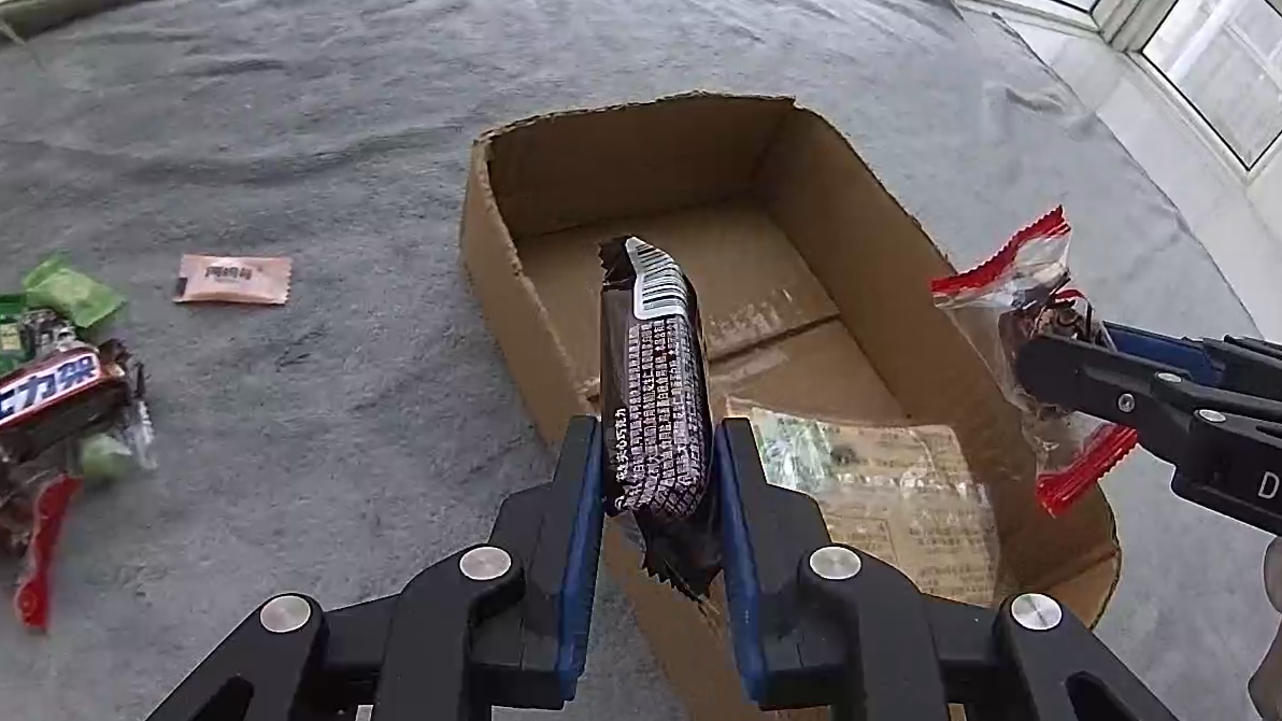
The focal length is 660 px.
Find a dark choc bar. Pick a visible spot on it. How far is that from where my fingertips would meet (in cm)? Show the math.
Where the fingertips would meet: pixel (657, 439), depth ≈ 13.1 cm
Dark choc bar: pixel (656, 401), depth ≈ 11.4 cm
Ahead = object depth - fingertip depth = 11.4 - 13.1 = -1.7 cm
Right of the fingertips ≈ 0.0 cm
Down from the fingertips ≈ -1.1 cm
Total distance = √(ahead² + right² + down²) = √((-1.7)² + 0.0² + (-1.1)²) = 2.0 cm
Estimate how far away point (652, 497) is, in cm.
9.9
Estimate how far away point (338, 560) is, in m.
0.177
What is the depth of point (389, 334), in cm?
23.5
